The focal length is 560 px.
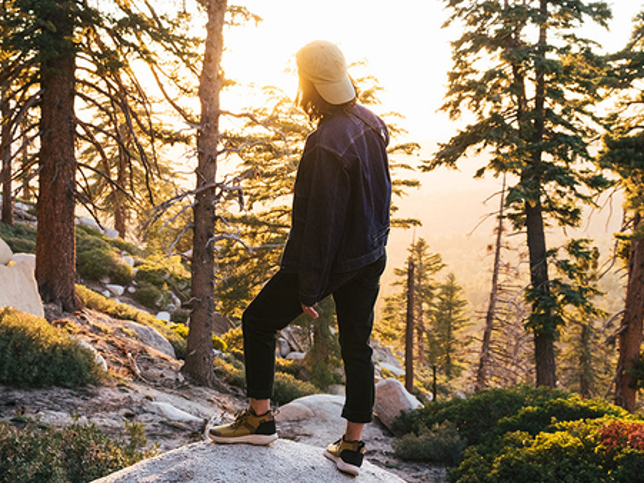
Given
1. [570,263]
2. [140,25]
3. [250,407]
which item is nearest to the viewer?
[250,407]

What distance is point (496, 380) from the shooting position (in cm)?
3082

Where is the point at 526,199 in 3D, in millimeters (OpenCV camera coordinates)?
(5683, -1186, 15881)

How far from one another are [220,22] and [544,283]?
38.0 ft

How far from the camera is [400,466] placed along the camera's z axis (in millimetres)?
9558

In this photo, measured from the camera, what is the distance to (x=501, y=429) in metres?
9.66

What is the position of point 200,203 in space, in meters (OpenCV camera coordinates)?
(-2.63, -0.82, 12.01)

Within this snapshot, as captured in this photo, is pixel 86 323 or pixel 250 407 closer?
pixel 250 407

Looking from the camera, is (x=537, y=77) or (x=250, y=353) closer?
(x=250, y=353)

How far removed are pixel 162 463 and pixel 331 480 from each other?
102cm

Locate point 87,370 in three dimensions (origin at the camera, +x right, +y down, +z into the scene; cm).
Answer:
(-375, 206, 893)

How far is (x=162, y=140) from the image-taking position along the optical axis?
13327mm

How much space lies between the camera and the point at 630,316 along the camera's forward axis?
18317mm

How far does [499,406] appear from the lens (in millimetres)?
10545

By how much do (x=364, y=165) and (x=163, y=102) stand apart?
10596 mm

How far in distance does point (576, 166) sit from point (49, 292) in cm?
1498

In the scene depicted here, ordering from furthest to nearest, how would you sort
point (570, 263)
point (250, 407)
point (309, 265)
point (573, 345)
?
1. point (573, 345)
2. point (570, 263)
3. point (250, 407)
4. point (309, 265)

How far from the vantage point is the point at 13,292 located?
1029cm

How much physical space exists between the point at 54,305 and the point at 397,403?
7.84m

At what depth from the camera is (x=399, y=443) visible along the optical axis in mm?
10340

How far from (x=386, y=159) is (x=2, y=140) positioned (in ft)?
36.8

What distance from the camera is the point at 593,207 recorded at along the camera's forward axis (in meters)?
16.9
